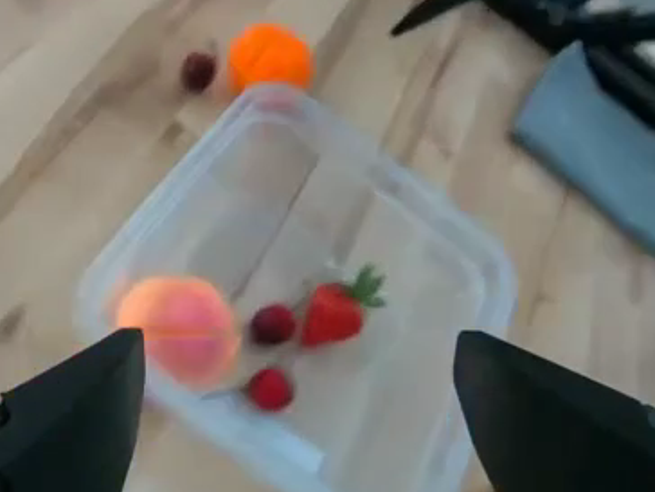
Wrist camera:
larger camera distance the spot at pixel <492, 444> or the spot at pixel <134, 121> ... the spot at pixel <134, 121>
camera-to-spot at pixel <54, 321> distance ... 25 cm
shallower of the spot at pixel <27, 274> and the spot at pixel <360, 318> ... the spot at pixel <27, 274>
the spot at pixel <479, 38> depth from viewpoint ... 53 cm
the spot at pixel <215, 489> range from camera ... 26 cm
